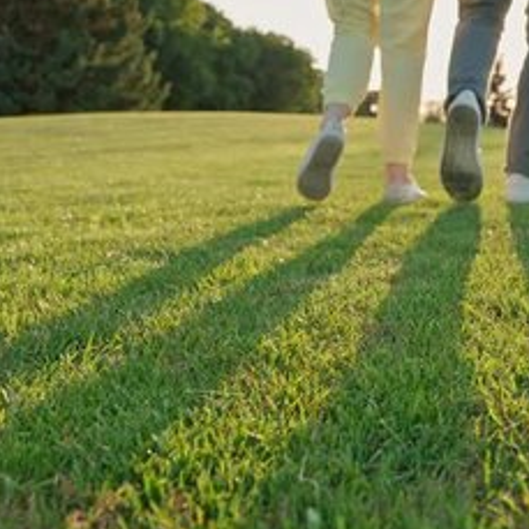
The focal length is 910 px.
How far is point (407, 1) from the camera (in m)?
2.469
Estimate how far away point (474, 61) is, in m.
2.404
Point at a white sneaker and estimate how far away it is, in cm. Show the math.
Location: (463, 148)
Endpoints: (460, 199), (465, 91)
Span in pixels = sqrt((465 - 460)^2 + (199 - 91)^2) = 108 px
Real span: about 27.7 cm
Depth = focal length * real span / span in pixels = 910 * 27.7 / 108 = 233.4 cm
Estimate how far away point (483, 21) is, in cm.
241.7
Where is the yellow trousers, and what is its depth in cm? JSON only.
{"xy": [382, 15], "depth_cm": 250.9}
